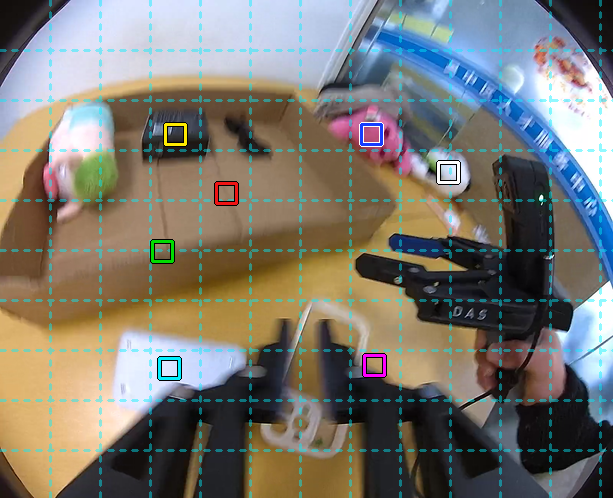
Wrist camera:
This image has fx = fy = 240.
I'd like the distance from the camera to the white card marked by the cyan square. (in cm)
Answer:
14.1
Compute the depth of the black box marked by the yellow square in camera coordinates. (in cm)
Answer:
25.4
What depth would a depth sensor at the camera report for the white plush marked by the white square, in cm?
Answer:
51.2
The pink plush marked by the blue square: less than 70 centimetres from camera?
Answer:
Yes.
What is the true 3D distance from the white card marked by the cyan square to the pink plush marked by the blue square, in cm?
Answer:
55.2
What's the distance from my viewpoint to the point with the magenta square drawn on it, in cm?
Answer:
22.9
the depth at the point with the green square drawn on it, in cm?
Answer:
13.2
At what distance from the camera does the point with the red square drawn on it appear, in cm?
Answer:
28.5
